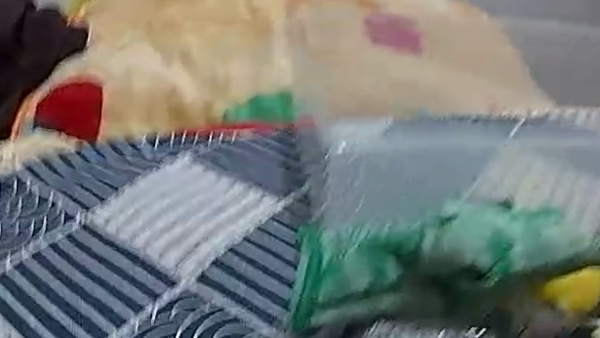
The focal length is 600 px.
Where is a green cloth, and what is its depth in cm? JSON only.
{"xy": [445, 267], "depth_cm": 18.2}
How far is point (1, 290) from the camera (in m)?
0.261
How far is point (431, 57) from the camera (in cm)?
36.4
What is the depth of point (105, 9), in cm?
81.8
